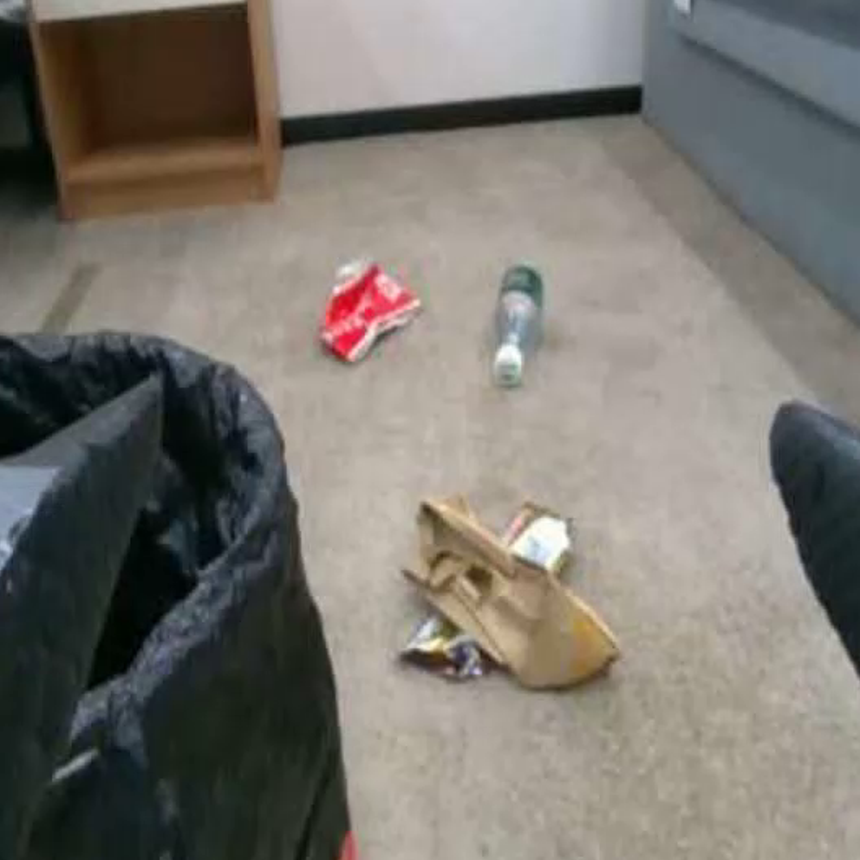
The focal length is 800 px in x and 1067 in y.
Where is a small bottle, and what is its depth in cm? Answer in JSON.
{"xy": [520, 307], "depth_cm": 99.3}
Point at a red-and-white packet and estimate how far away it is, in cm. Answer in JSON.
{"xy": [368, 307], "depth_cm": 109.2}
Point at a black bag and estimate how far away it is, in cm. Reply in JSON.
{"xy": [194, 811], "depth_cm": 26.7}
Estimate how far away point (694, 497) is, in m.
0.78
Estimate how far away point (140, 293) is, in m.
1.23
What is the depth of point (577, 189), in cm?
147.4
